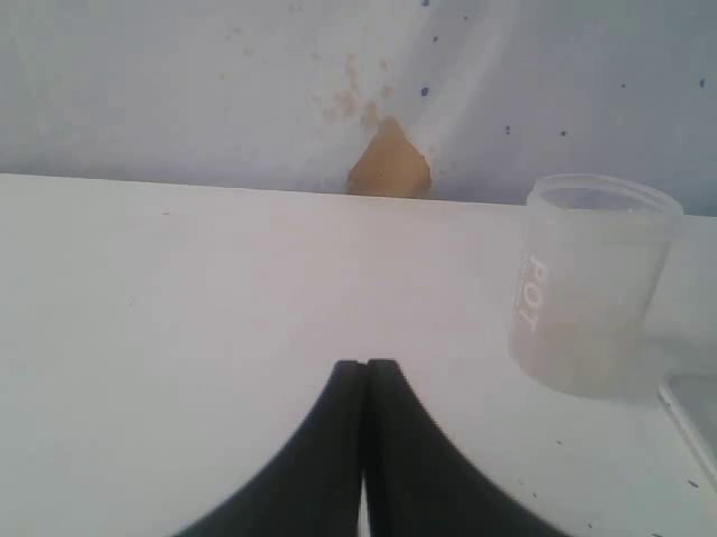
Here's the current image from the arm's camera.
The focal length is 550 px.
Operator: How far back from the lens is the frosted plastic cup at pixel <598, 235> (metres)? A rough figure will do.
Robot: 0.33 m
